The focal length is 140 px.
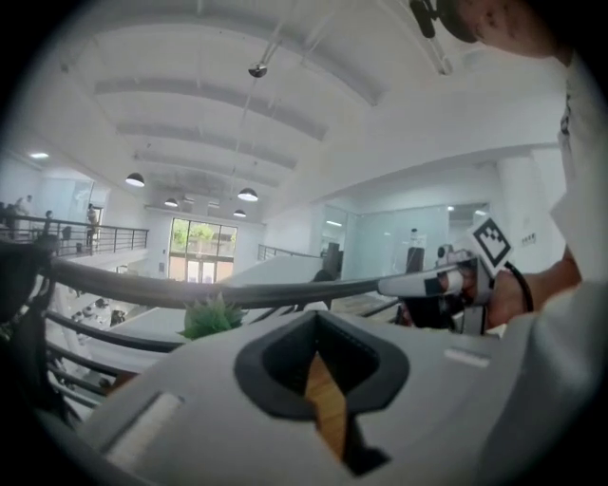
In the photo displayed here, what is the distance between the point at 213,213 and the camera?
226.12 inches

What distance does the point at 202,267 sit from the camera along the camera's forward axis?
5791 millimetres

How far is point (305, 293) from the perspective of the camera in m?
0.551

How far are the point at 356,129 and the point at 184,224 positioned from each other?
25.050 feet

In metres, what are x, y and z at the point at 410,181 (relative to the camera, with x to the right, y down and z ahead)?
(2.481, -1.479, 3.042)

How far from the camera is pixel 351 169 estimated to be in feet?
6.967

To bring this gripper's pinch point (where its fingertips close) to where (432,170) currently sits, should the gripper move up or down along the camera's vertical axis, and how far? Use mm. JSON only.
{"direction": "up", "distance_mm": 866}

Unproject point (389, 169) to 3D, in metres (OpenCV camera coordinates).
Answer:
(0.960, -0.890, 1.560)

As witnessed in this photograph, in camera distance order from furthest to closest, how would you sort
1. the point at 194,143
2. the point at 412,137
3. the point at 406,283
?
the point at 194,143 → the point at 412,137 → the point at 406,283

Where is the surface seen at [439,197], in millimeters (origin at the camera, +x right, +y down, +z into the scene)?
(2809, -942, 2480)

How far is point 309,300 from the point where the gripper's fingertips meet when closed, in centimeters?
49.5

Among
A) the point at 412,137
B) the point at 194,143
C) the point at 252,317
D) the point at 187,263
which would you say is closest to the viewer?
the point at 412,137

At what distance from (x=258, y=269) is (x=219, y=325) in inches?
68.79

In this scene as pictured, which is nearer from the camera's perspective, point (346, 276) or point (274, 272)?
point (274, 272)

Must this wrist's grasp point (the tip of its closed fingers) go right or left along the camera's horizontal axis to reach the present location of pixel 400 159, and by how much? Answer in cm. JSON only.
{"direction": "right", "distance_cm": 105.0}

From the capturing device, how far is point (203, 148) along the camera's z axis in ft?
10.408

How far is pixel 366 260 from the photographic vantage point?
4.042 m

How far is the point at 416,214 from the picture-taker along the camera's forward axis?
295.5 cm

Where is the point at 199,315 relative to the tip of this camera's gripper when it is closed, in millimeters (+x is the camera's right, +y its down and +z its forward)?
(-251, 109, 131)

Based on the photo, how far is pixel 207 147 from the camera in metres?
3.158

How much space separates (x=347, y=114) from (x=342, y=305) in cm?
401.7

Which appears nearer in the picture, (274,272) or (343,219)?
(274,272)

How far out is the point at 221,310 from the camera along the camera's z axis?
276mm

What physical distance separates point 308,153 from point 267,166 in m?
1.537

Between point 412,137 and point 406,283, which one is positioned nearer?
point 406,283

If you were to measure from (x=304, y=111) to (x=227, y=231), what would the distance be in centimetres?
589.0

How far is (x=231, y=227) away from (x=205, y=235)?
1.289 m
